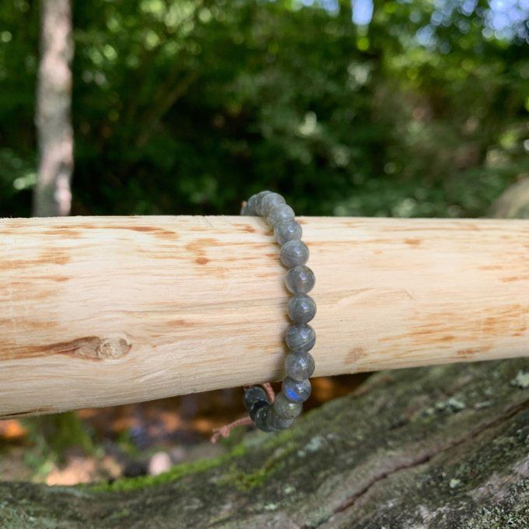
Operator: The bead string at pixel (296, 333) — real length?
A) 6.4 centimetres
B) 29.5 centimetres
C) 13.7 centimetres
Robot: A) 6.4 centimetres
Operator: Give me the range from the camera to the bead string at pixel (296, 333).
A) 7.4 centimetres
B) 4.3 centimetres
C) 12.5 centimetres
D) 21.3 centimetres
Robot: D) 21.3 centimetres
